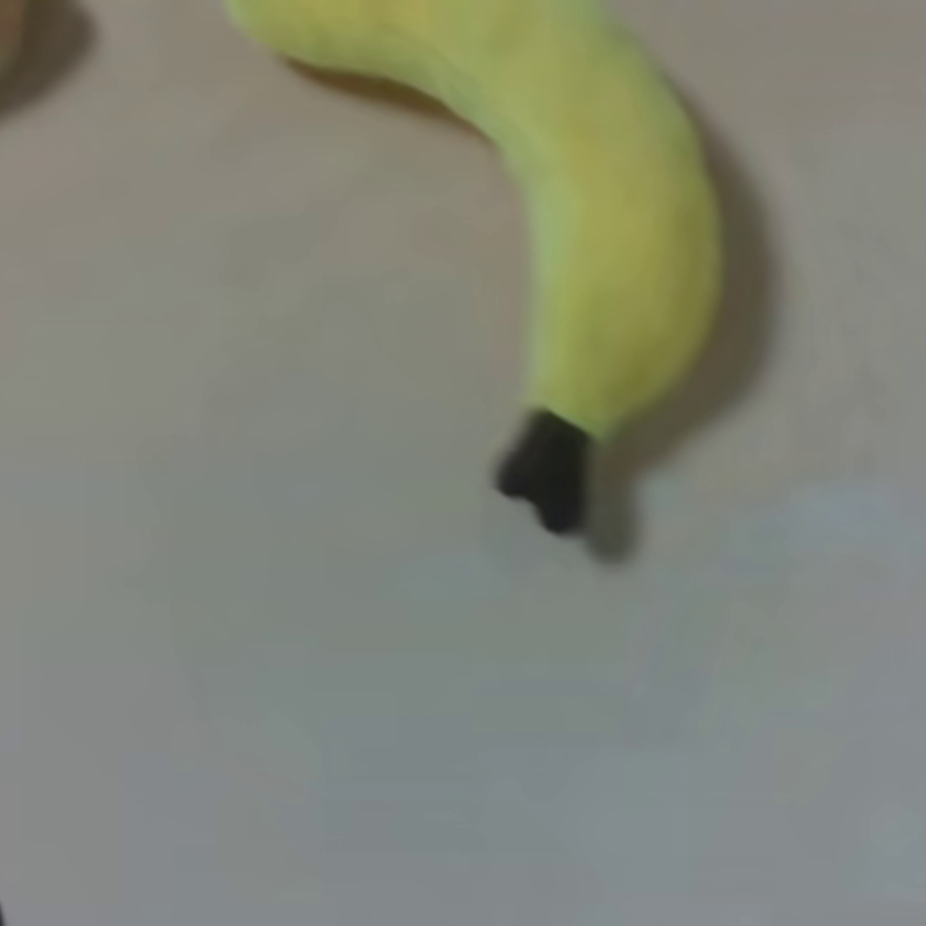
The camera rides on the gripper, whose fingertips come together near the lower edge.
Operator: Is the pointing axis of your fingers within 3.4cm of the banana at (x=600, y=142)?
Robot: no
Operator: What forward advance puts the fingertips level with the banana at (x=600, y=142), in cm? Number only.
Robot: 27.2
